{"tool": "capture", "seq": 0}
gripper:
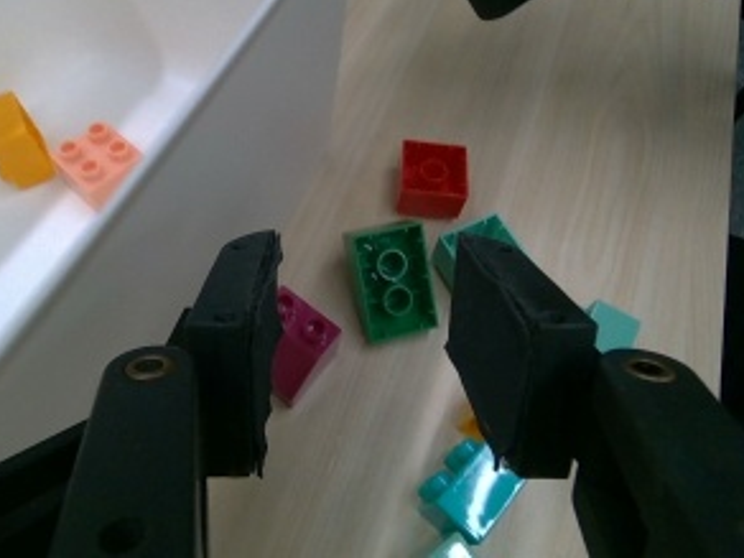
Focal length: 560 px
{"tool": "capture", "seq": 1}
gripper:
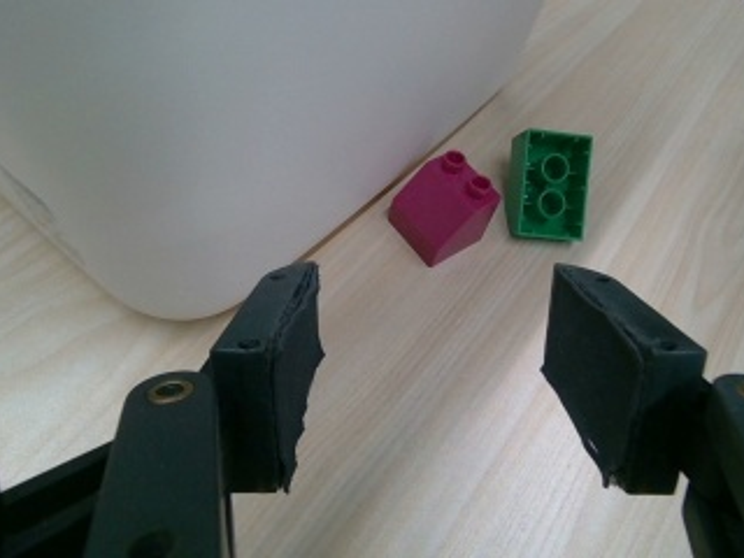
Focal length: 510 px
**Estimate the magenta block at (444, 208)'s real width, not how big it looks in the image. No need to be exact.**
4 cm

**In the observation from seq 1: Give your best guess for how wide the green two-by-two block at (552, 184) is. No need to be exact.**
4 cm

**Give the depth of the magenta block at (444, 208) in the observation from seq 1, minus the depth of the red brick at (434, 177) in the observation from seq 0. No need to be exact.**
-7 cm

